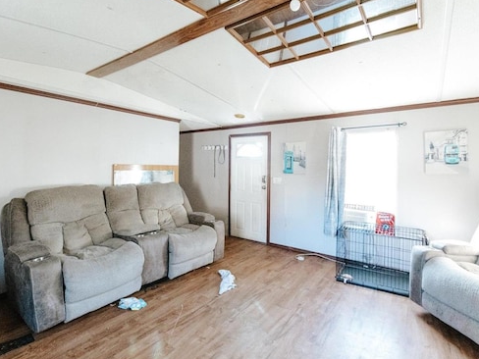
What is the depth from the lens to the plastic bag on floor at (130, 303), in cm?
243.9
